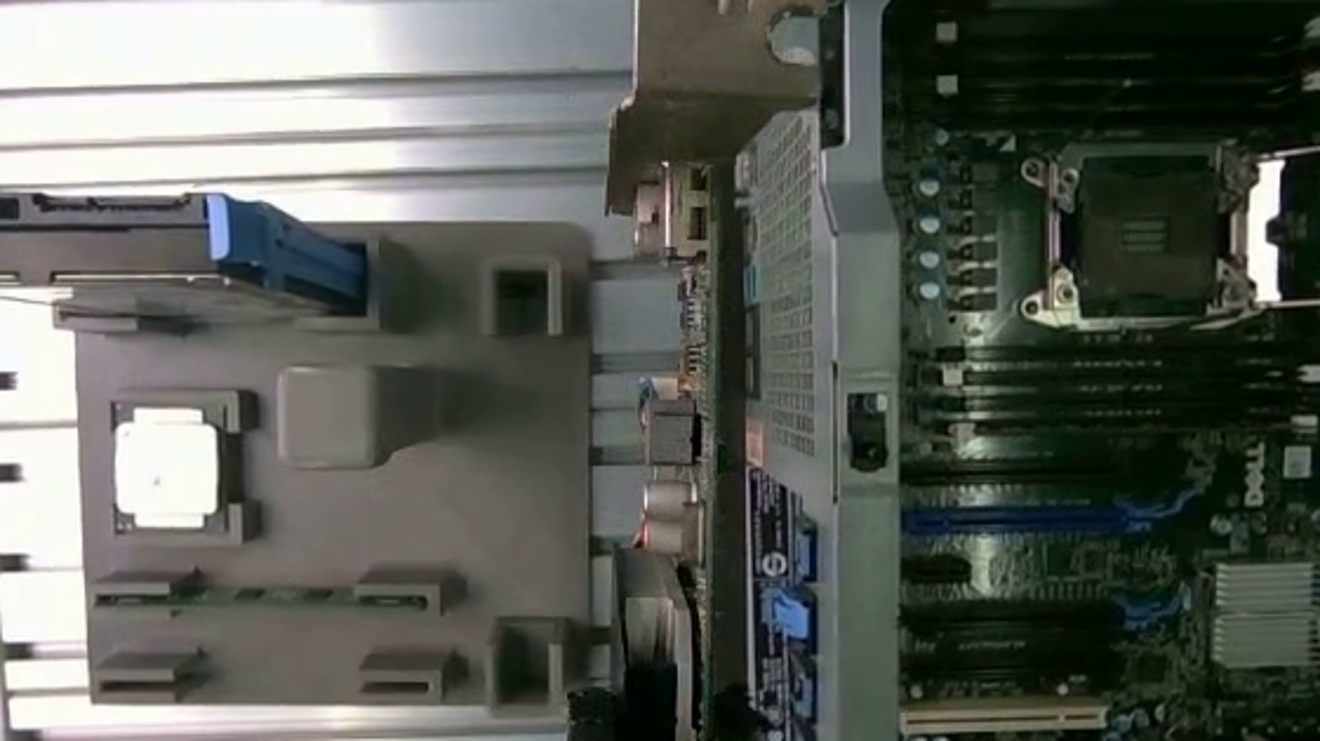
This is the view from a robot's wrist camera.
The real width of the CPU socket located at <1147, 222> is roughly 0.081 m.
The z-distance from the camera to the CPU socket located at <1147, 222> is 0.376 m.
